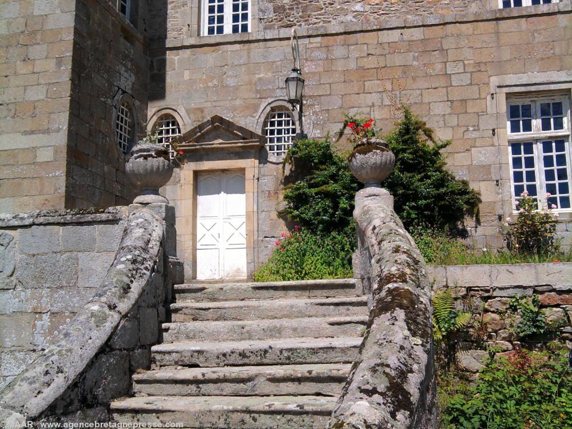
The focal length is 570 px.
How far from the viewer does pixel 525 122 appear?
912 centimetres

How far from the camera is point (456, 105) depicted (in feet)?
30.0

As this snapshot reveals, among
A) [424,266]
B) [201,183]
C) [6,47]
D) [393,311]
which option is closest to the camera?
[393,311]

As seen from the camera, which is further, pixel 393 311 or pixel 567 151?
pixel 567 151

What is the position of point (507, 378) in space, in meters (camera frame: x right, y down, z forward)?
(2.03, 1.51, 5.23)

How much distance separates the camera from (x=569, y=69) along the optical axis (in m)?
8.88

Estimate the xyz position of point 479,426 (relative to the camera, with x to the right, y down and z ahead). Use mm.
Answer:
(1514, 1666, 4465)

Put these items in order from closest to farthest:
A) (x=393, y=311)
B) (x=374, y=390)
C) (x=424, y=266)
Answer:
(x=374, y=390) → (x=393, y=311) → (x=424, y=266)

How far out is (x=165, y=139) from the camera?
10.1 metres

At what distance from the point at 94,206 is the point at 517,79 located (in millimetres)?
6771

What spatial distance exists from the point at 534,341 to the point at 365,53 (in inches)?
222

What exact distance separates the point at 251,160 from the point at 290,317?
16.9 feet

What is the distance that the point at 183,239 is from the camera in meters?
9.45

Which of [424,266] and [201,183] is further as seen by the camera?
[201,183]

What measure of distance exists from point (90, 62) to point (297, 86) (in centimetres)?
317

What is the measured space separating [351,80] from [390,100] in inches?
29.2

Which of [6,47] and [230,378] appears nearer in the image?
[230,378]

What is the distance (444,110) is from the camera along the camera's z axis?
9.18m

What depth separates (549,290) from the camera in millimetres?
5805

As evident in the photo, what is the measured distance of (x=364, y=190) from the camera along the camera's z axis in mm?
5844

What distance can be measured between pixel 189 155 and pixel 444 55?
14.9 feet

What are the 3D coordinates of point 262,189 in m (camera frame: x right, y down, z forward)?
(-0.39, -0.42, 9.50)

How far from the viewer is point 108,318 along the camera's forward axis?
3812 mm
